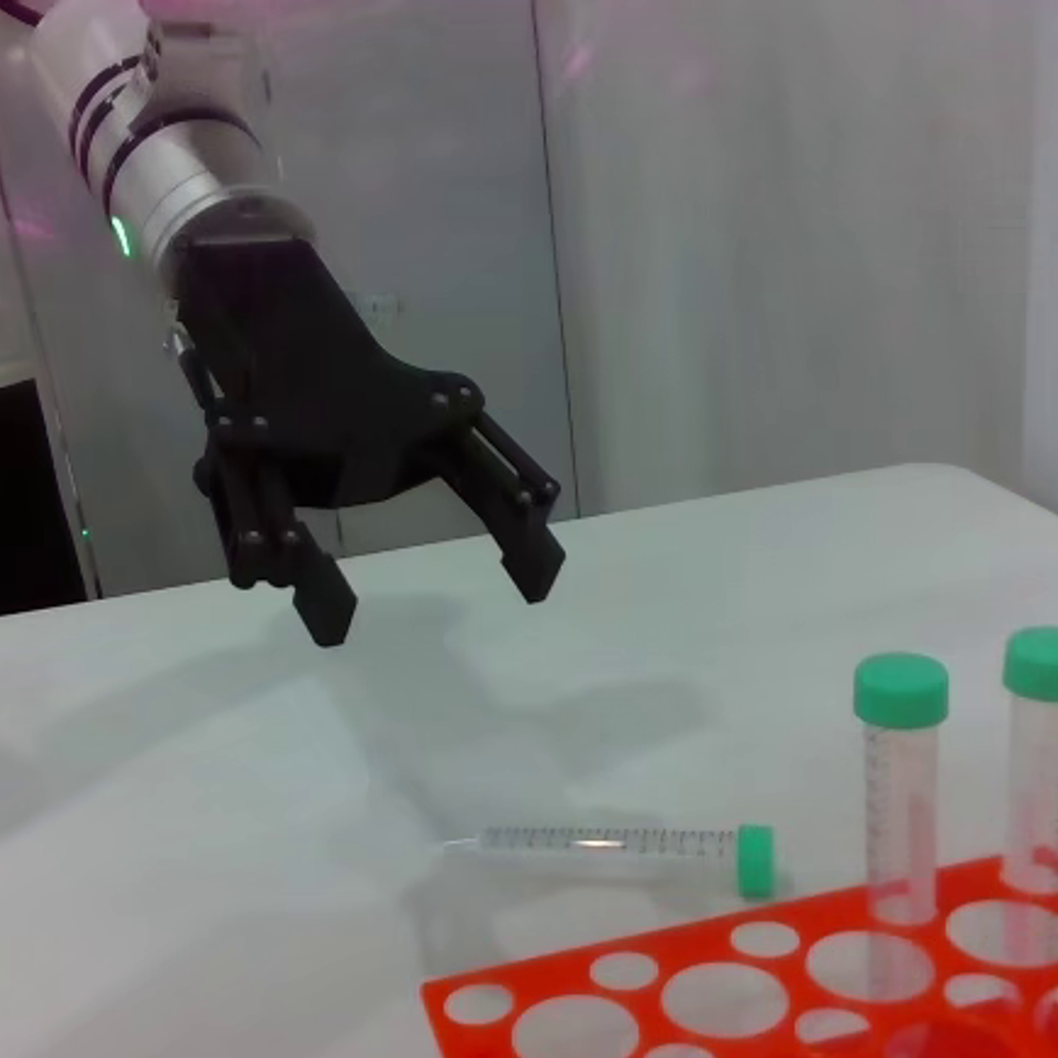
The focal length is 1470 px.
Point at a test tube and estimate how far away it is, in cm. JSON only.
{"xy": [900, 688], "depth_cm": 34.2}
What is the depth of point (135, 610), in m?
0.783
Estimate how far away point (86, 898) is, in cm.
53.2
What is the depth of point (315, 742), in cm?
62.8
